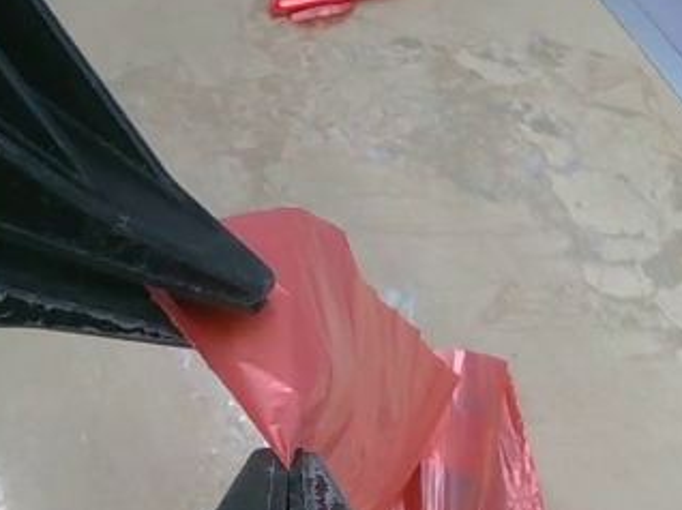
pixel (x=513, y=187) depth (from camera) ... 57 cm
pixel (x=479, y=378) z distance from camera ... 45 cm
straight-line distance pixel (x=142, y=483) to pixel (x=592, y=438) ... 26 cm
